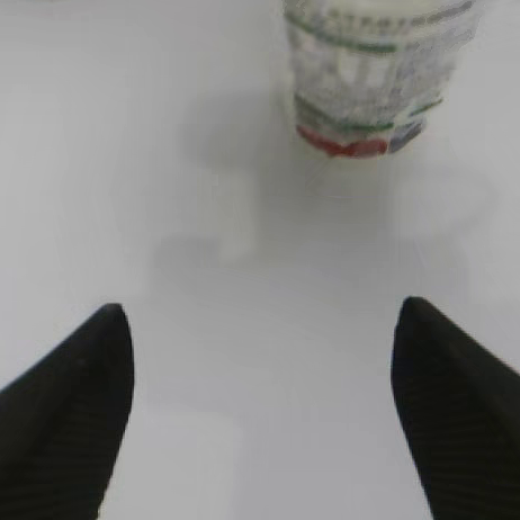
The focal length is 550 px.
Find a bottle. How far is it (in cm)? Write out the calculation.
Location: (376, 74)
Edges: (289, 69), (454, 69)
Apparent size = 454 - 289 = 165 px
True size ≈ 3.9 cm
Depth = focal length × true size / apparent size = 550 × 3.9 / 165 = 13.0 cm
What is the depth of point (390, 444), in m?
0.17
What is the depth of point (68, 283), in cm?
18.5
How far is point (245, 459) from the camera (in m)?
0.17
